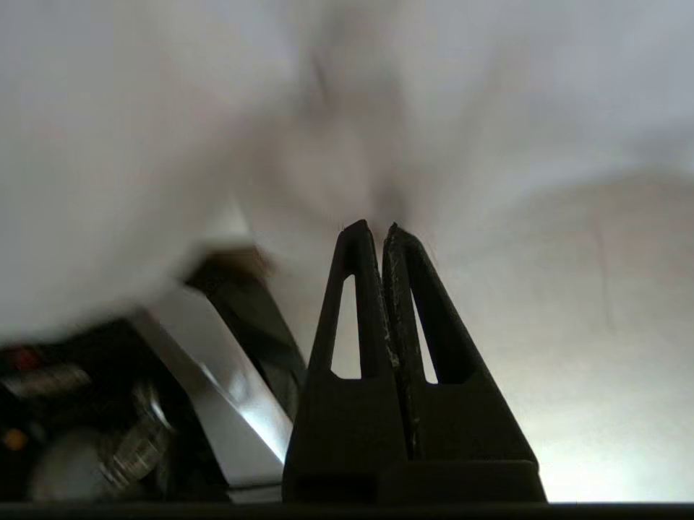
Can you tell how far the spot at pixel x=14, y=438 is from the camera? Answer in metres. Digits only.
0.634

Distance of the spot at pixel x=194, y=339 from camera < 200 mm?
No

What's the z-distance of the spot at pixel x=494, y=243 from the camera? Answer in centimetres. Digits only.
78.4

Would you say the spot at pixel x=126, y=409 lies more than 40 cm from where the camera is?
Yes

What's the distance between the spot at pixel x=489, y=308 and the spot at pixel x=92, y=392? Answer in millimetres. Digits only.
635

